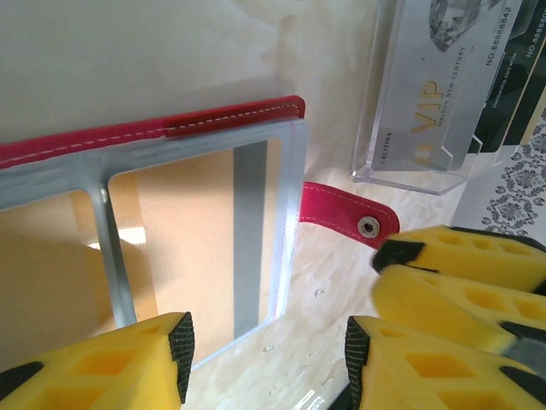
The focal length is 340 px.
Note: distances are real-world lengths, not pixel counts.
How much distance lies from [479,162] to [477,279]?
0.342ft

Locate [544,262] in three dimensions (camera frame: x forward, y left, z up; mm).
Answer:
(123, -103, -20)

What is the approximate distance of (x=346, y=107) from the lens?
0.163 m

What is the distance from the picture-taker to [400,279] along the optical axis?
10.8cm

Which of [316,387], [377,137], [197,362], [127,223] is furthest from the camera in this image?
[316,387]

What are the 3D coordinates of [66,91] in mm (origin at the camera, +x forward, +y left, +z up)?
(72, 43, 25)

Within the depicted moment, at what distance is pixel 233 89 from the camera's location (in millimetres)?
106

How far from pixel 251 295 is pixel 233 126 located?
0.070 metres

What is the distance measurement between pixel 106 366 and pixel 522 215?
0.660 metres

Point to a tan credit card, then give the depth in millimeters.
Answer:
[183, 239], 100 millimeters

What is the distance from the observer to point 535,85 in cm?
20.1

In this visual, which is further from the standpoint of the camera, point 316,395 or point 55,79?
point 316,395

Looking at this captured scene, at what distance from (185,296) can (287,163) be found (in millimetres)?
58

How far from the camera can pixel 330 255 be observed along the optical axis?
0.219 meters

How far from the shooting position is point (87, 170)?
7.4cm

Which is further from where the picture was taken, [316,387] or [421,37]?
[316,387]

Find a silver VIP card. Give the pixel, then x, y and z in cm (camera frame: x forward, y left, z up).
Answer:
(435, 102), at (17.2, -8.7, 5.4)

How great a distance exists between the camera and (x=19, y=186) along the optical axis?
65 millimetres

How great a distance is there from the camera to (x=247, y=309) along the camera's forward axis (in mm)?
140
